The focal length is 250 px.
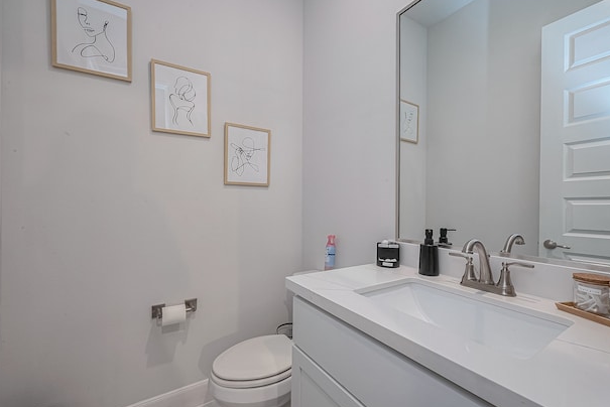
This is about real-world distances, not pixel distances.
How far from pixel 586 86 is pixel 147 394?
2.02 metres

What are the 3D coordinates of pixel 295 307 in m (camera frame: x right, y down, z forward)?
(-0.03, 0.35, 0.86)

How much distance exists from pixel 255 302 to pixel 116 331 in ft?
2.26

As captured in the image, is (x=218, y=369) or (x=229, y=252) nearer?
(x=218, y=369)

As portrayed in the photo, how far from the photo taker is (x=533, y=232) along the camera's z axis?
2.50ft

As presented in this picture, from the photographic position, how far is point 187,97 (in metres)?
1.30

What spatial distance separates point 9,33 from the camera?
0.96 m

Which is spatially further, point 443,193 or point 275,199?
point 275,199

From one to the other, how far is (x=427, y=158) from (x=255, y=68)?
1.13 meters

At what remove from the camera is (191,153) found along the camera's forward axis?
1.33 m

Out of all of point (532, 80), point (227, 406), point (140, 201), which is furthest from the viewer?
point (140, 201)

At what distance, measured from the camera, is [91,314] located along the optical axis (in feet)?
3.62

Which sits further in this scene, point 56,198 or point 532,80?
point 56,198

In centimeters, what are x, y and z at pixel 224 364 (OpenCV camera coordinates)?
(-34, 68, 107)

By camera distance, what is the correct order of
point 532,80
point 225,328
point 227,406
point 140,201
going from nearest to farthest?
point 532,80
point 227,406
point 140,201
point 225,328

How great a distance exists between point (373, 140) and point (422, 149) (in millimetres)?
244

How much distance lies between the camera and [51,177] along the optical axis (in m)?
1.03

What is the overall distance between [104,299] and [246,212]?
0.78 m

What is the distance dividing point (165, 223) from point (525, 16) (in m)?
1.61

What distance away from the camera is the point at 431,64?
106cm

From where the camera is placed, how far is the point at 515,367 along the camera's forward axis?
0.40 m

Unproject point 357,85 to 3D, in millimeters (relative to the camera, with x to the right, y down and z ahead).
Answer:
(270, -611, 1324)

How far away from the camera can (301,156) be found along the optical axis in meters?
1.73
